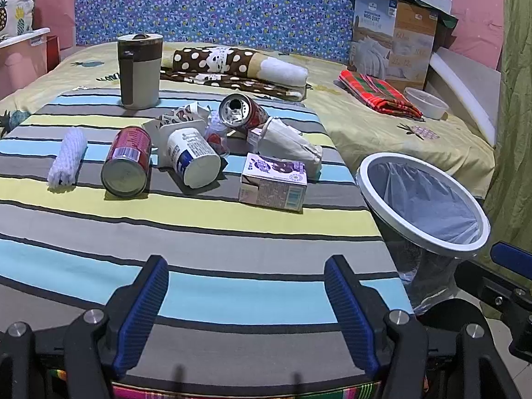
What's the straight distance from the white tissue seen at <63, 172> over to the cardboard box seen at <270, 183>?
A) 23 cm B) 14 cm
=> A)
Does the cardboard box seen at <270, 183> stretch wider than 14 cm?
A) No B) Yes
=> A)
Could you estimate how far the cardboard box seen at <270, 183> is from the camera?
A) 29 cm B) 3 cm C) 14 cm D) 7 cm
=> A)
Give me the depth of the white tissue seen at <63, 172>.
A) 14 cm B) 54 cm C) 27 cm
=> C)
